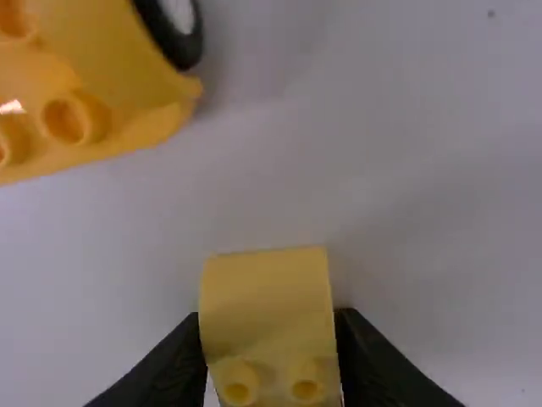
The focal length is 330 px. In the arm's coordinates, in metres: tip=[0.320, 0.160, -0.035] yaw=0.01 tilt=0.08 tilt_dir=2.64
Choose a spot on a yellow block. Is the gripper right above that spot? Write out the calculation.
Yellow block: pixel (267, 297)
Where the gripper would land: (274, 329)
Error right in the picture ~ -0.001 m
Error up in the picture ~ 0.021 m
Picture right, in the arm's axes = (cos(yaw), sin(yaw)) = (cos(0.01), sin(0.01)) = (1.000, 0.010)
Picture up, in the arm's axes = (-sin(yaw), cos(yaw)) = (-0.010, 1.000)
Move = error right * picture right + error up * picture up = -0.001 * (1.000, 0.010) + 0.021 * (-0.010, 1.000) = (-0.001, 0.021) m
Goal = tip + move = (0.320, 0.160) + (-0.001, 0.021) = (0.319, 0.181) m
Distance to move = sqrt((-0.001)**2 + 0.021**2) = 0.021 m
Lined up (within 0.02 m)? 0.021 >= 0.02, so no
